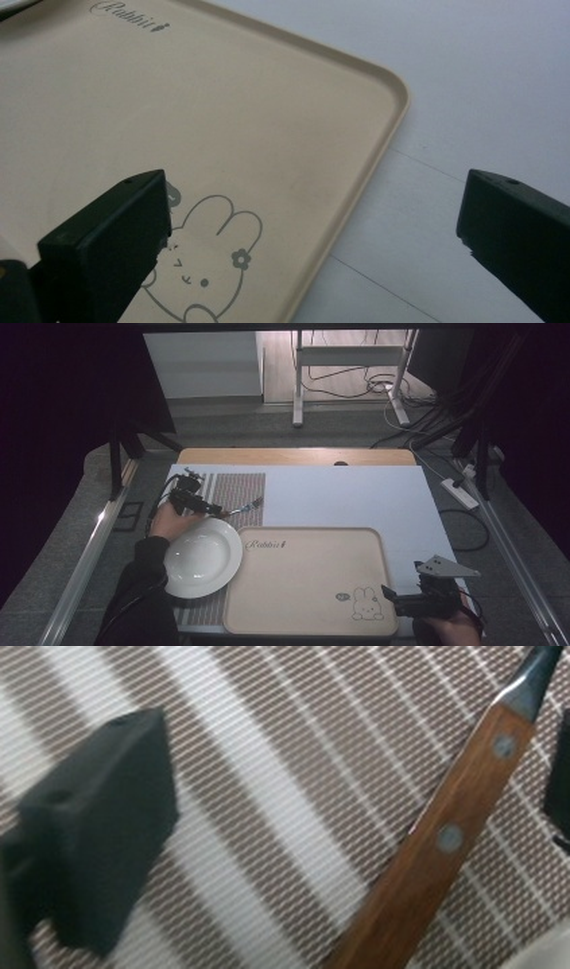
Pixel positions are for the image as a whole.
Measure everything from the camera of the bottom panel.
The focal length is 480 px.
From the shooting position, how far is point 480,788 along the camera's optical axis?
0.360ft

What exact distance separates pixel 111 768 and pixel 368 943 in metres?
0.065

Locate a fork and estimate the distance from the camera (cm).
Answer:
[438, 847], 10.8 cm

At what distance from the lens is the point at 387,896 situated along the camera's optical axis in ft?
0.358

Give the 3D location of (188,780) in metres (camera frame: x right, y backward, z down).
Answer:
(-0.022, -0.116, -0.007)

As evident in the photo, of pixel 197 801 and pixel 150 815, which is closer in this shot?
pixel 150 815

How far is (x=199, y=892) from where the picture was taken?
11.3 cm

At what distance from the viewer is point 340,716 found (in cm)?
12.1

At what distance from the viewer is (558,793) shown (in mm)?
90

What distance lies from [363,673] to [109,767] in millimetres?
73

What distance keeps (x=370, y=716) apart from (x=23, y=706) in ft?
0.270

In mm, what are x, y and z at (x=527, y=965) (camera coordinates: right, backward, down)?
(45, -86, 29)

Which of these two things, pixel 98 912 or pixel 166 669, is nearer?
pixel 98 912

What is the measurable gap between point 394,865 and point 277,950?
0.033 meters

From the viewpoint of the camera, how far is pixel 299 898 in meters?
0.115

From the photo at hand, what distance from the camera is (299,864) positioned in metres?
0.116

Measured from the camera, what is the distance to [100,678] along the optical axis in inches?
4.58
